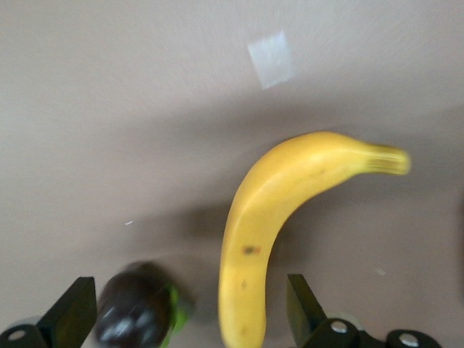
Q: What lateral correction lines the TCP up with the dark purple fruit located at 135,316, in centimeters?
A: 4.4 centimetres left
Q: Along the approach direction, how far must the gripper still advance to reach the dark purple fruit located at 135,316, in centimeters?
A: 5.3 centimetres
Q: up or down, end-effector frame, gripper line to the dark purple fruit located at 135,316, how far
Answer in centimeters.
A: 5.0 centimetres down
